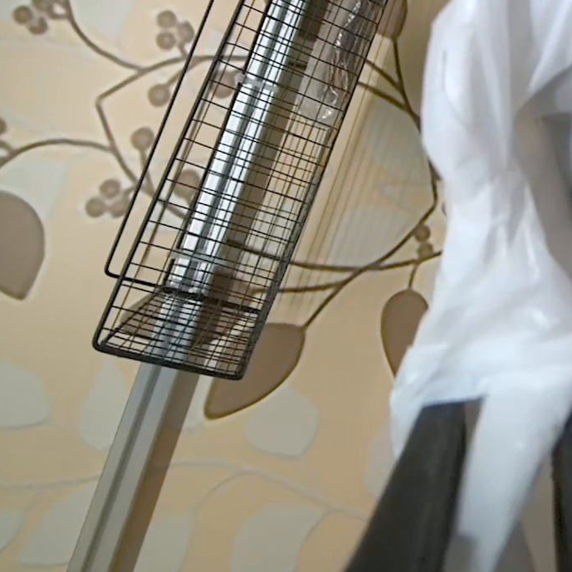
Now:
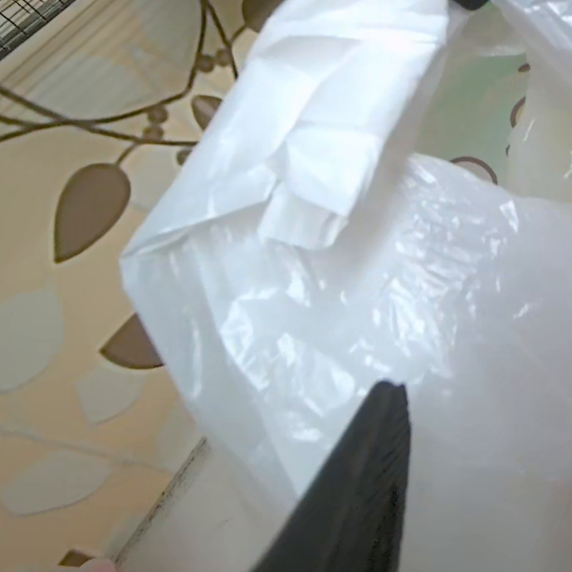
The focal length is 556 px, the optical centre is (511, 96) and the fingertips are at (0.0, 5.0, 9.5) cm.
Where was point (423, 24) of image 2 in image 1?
[557, 352]
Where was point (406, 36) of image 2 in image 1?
[541, 370]
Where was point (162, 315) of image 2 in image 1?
out of view
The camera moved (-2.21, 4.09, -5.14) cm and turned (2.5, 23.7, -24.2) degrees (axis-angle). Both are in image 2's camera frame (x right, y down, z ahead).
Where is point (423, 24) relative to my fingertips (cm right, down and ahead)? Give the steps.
In image 1: (557, 352)
Lens distortion: small
Without the rotation = (557, 352) rotated by (-2.5, -23.7, 24.2) degrees = (193, 352)
Parallax in y = 352 - 24 = 328 px
Pixels from centre = 352 - 96 = 256 px
Depth = (focal length · move down - pixels from centre · move ahead) / parallax = (556 · 4.09 - 256 · (-5.14)) / 328 = (2274.04 - (-1315.84)) / 328 = 3589.88 / 328 = 10.9 cm
Right of the camera = (x - centre x) · depth / focal length = (423 - 511) · 10.9 / 556 = -1.7 cm
Down from the camera = (y - centre y) · depth / focal length = (24 - 96) · 10.9 / 556 = -1.4 cm
Offset = (right, down, depth) - fingertips = (-1.7, -1.4, 10.9) - (0.0, 5.0, 9.5) = (-1.7, -6.4, 1.4) cm
Would closing now pinch that exact spot? no
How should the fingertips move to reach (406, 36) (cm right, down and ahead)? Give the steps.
In image 1: (541, 370)
Lens distortion: small
Without the rotation = (541, 370) rotated by (-2.5, -23.7, 24.2) degrees = (164, 368)
Parallax in y = 368 - 36 = 332 px
Pixels from centre = 368 - 96 = 272 px
Depth = (focal length · move down - pixels from centre · move ahead) / parallax = (556 · 4.09 - 272 · (-5.14)) / 332 = (2274.04 - (-1398.08)) / 332 = 3672.12 / 332 = 11.1 cm
Right of the camera = (x - centre x) · depth / focal length = (406 - 511) · 11.1 / 556 = -2.1 cm
Down from the camera = (y - centre y) · depth / focal length = (36 - 96) · 11.1 / 556 = -1.2 cm
Offset = (right, down, depth) - fingertips = (-2.1, -1.2, 11.1) - (0.0, 5.0, 9.5) = (-2.1, -6.2, 1.6) cm
Would closing now pinch that exact spot? no
